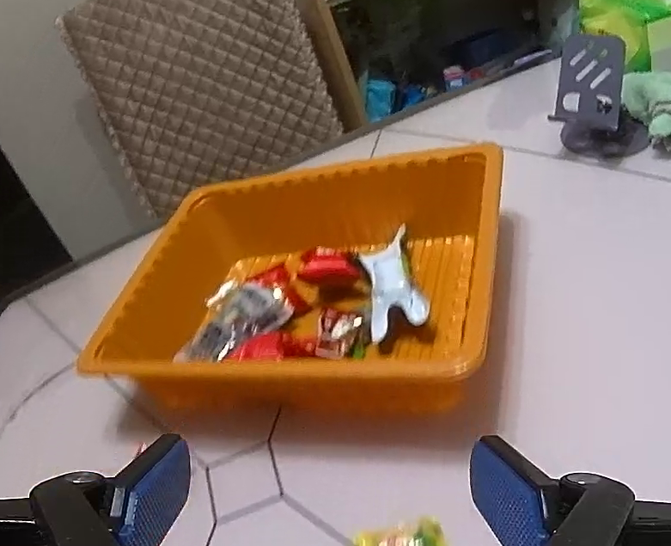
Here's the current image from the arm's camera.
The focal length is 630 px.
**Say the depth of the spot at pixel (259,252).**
~56 cm

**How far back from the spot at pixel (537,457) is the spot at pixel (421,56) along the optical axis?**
~106 cm

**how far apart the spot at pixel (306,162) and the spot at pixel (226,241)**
~17 cm

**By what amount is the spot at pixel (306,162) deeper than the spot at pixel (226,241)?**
~12 cm

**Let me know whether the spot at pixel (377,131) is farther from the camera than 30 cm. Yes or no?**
Yes

